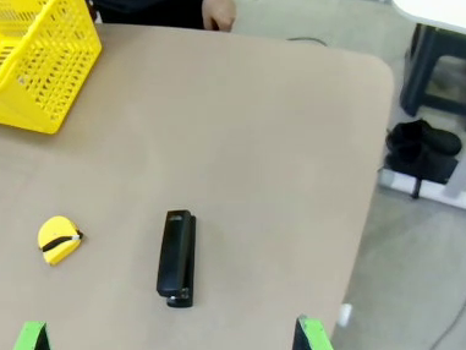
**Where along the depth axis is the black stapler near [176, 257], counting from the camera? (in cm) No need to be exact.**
Approximately 53 centimetres.

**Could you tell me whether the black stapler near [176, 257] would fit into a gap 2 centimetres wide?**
No.

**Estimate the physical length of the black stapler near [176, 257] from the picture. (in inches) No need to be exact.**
5 inches end to end.

